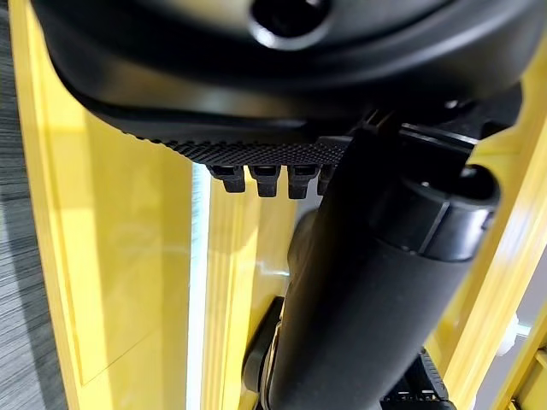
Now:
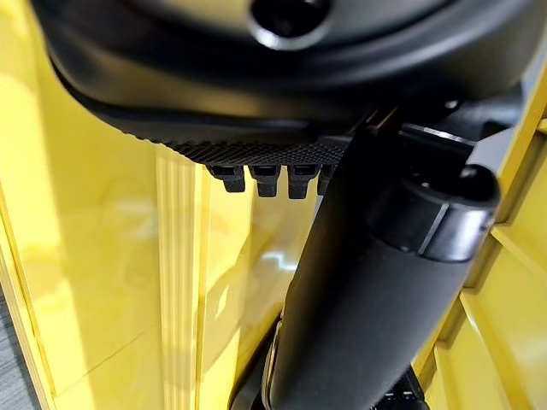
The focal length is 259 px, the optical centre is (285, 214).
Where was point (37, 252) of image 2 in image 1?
[80, 254]
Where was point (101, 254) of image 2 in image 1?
[124, 257]
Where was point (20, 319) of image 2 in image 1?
[61, 312]
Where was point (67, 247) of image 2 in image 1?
[100, 250]
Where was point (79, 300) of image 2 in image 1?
[106, 297]
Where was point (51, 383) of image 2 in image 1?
[80, 372]
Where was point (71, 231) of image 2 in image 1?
[104, 237]
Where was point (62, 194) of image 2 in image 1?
[100, 207]
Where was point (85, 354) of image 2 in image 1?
[108, 346]
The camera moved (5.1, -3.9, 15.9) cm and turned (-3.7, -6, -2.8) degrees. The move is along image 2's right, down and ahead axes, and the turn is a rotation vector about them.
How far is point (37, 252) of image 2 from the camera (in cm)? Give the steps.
Same point in image 1: (80, 254)
Lens distortion: small
Without the rotation = (80, 254) rotated by (3.7, 6, 2.8) degrees = (121, 226)
Shift in x = 121 - 37 = 84 px
Pixels from centre = 121 - 285 = -164 px
Depth = (focal length × move right - pixels from centre × move ahead) / shift = (259 × 5.1 - (-164) × 15.9) / 84 = (1320.9 - (-2607.6)) / 84 = 3928.5 / 84 = 46.8 cm
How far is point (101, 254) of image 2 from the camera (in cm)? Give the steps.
Same point in image 1: (124, 257)
Lens distortion: small
Without the rotation = (124, 257) rotated by (3.7, 6, 2.8) degrees = (159, 231)
Shift in x = 159 - 101 = 58 px
Pixels from centre = 159 - 285 = -126 px
Depth = (focal length × move right - pixels from centre × move ahead) / shift = (259 × 5.1 - (-126) × 15.9) / 58 = (1320.9 - (-2003.4)) / 58 = 3324.3 / 58 = 57.3 cm
